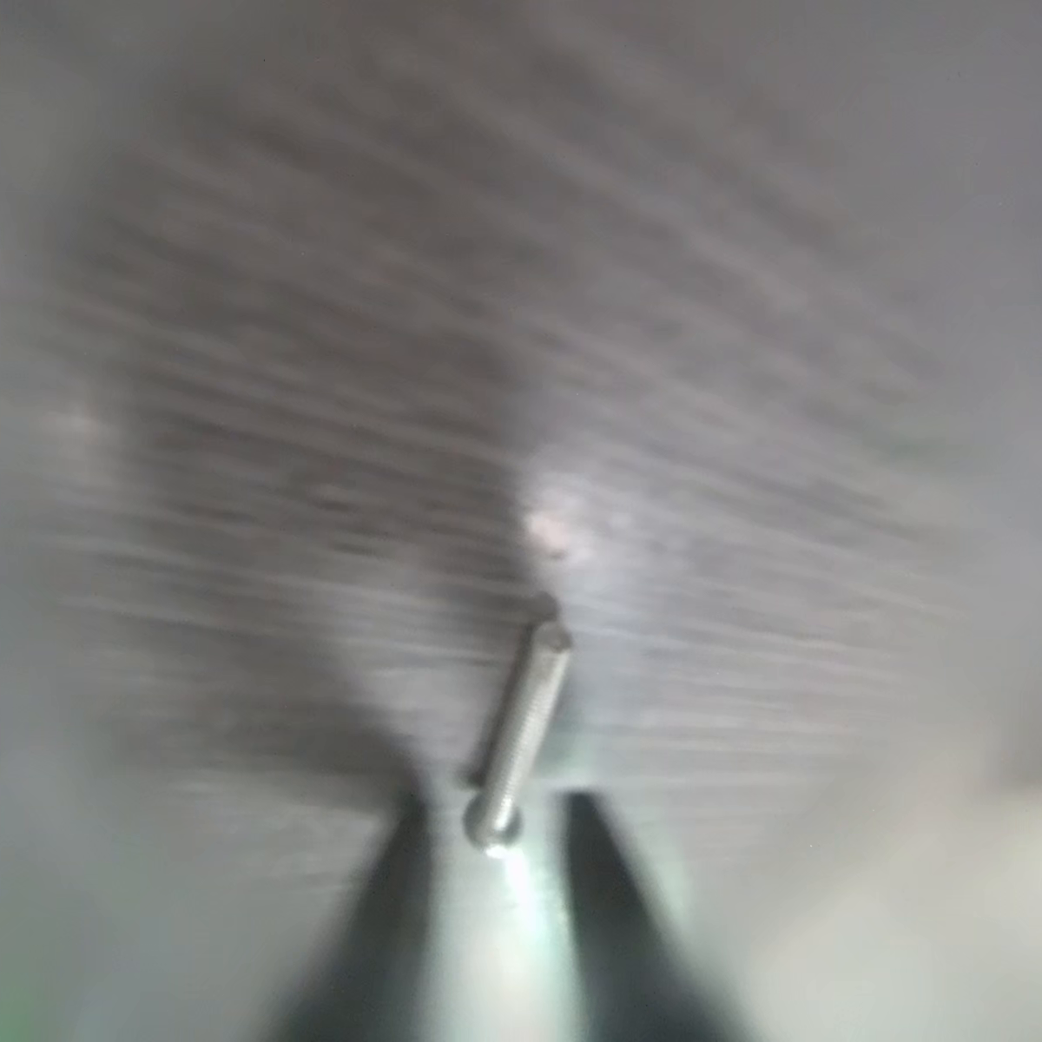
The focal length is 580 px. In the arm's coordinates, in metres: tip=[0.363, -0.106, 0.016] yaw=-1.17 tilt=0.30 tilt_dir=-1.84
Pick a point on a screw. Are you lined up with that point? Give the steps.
Screw: pixel (493, 812)
Spot straight below the gripper: (479, 832)
Offset right in the image: about 0.002 m
Offset up in the image: about 0.006 m
Image right, in the arm's axes = (cos(yaw), sin(yaw)) = (cos(-1.17), sin(-1.17)) = (0.390, -0.921)
Image up, in the arm's axes = (-sin(yaw), cos(yaw)) = (0.921, 0.390)
Move = offset right * image right + offset up * image up = 0.002 * (0.390, -0.921) + 0.006 * (0.921, 0.390) = (0.006, 0.000) m
Goal = tip + move = (0.363, -0.106) + (0.006, 0.000) = (0.369, -0.106) m
Distance to move = sqrt(0.006^2 + 0.000^2) = 0.006 m
Lined up (within 0.02 m)? 0.006 < 0.02, so yes
